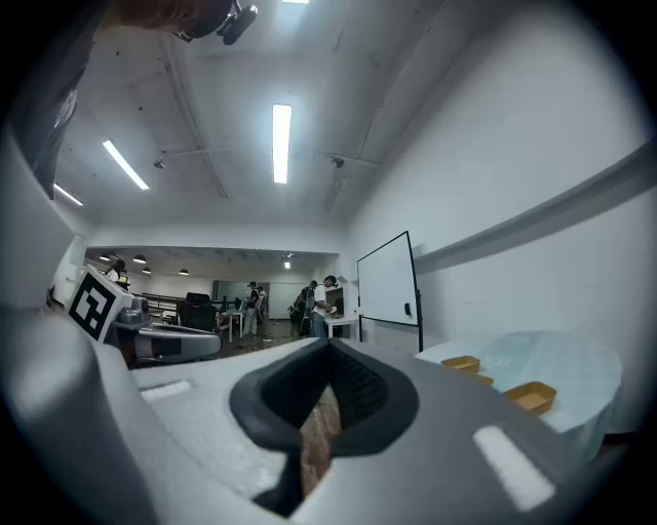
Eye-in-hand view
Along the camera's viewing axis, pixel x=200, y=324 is 1.53 metres out.
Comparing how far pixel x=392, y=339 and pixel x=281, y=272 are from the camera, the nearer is pixel x=392, y=339.
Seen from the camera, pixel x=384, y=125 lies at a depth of 1.55 metres.
